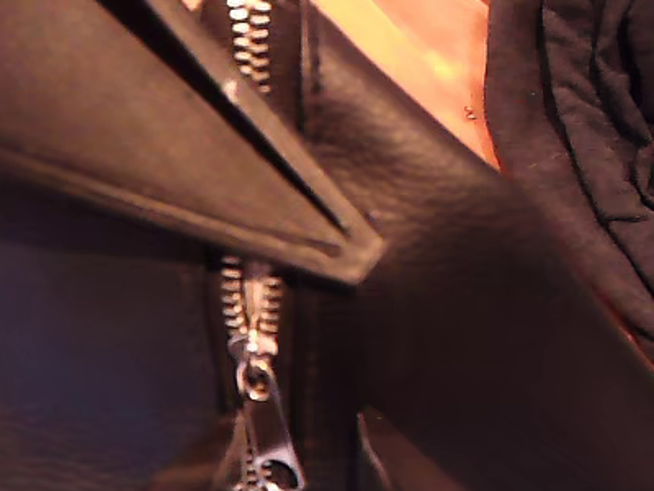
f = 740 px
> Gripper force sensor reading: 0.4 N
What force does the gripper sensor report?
0.4 N
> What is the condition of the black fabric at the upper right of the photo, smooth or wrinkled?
The black fabric at the upper right is wrinkled.
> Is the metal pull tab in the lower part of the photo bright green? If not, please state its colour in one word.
Silver
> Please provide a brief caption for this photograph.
Close-up of a dark leather-like item with a metal zipper
> Find which of pixel 288,377 and pixel 515,87 lies farther from the camera.
pixel 515,87
